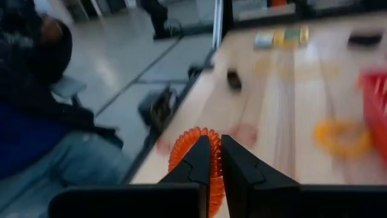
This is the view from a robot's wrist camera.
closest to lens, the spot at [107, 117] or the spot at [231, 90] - the spot at [231, 90]
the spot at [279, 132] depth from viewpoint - 25 cm
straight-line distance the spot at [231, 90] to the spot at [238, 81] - 2 cm
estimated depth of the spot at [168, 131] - 31 cm
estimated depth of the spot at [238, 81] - 35 cm
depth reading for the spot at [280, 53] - 42 cm
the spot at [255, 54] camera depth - 44 cm
